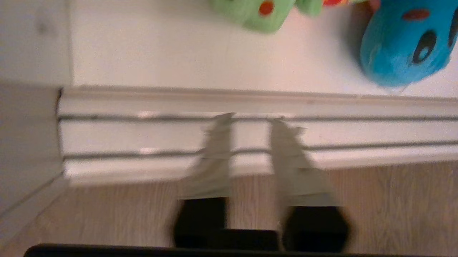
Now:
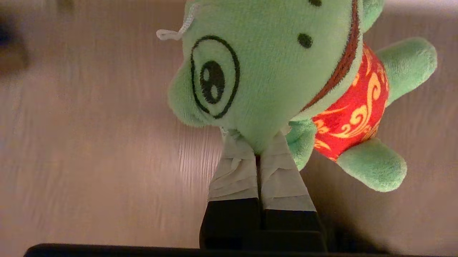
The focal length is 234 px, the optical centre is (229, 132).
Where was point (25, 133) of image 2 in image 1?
out of view
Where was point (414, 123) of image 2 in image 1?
out of view
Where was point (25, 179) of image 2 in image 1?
out of view
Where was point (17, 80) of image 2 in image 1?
out of view
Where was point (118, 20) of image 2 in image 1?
[128, 188]
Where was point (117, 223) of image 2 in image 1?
out of view
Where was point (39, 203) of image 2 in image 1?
out of view
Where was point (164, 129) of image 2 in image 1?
out of view
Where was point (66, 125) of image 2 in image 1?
out of view
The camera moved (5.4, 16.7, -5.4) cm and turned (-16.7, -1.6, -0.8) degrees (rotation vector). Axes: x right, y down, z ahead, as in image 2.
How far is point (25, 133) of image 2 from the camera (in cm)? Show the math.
Same point in image 1: out of view, so can't triangulate
Depth ~ 41.6 cm
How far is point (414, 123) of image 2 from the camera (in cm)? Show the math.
Same point in image 1: out of view, so can't triangulate
Depth ~ 63.6 cm
